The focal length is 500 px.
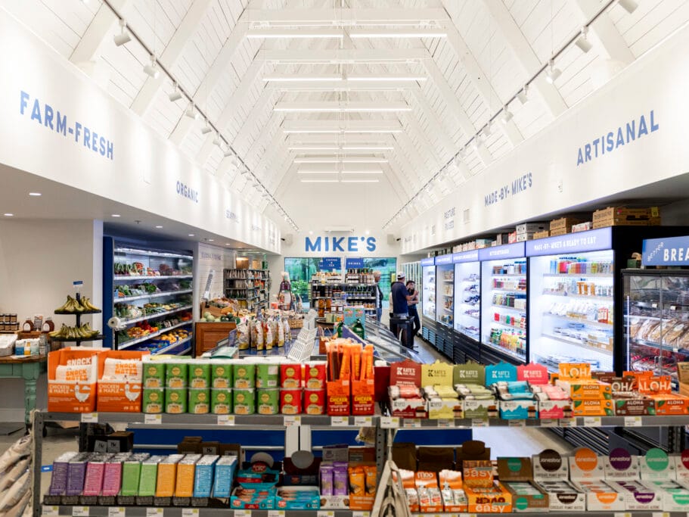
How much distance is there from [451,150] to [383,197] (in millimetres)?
9584

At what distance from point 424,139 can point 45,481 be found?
10.8 m

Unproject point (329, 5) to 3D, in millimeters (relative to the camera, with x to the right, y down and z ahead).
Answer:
(-304, -5029, 9980)

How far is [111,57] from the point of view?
20.5 ft

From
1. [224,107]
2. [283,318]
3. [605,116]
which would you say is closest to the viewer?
[605,116]

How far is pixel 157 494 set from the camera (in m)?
2.68

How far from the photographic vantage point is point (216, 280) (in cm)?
1373

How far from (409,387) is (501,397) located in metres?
0.48

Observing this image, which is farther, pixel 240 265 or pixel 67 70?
pixel 240 265

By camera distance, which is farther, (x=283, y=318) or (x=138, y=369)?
(x=283, y=318)

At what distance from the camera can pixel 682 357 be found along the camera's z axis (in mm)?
4204

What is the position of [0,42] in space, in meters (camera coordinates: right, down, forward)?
(-2.11, -1.33, 3.03)

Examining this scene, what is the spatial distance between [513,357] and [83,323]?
19.4 feet

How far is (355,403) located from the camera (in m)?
2.69

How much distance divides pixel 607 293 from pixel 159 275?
25.6 ft

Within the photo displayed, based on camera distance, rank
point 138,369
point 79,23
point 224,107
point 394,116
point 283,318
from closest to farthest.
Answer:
point 138,369 → point 79,23 → point 283,318 → point 224,107 → point 394,116

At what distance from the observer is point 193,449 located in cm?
302

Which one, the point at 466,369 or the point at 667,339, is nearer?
the point at 466,369

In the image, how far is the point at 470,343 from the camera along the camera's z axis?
935 cm

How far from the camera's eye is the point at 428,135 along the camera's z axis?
42.5 feet

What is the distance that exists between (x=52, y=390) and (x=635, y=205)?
5246 mm

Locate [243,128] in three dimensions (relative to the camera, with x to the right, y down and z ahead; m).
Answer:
(-2.13, -2.73, 10.48)

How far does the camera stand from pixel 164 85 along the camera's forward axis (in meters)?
7.60
